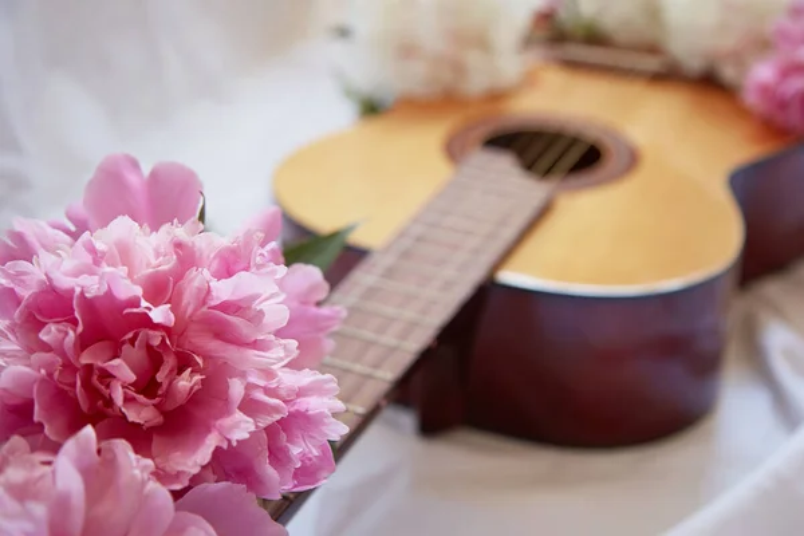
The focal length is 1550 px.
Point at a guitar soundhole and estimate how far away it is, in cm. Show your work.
Pixel: (550, 146)
Edge pixels: (454, 131), (635, 160)
Apparent size = sqrt((635 - 454)**2 + (160 - 131)**2) = 183 px
Actual size ~ 11.0 cm
Distance from the camera = focal length * actual size / apparent size = 1550 * 11.0 / 183 = 93.2 cm
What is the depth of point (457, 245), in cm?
77.9
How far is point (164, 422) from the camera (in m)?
0.54
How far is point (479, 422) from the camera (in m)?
0.81
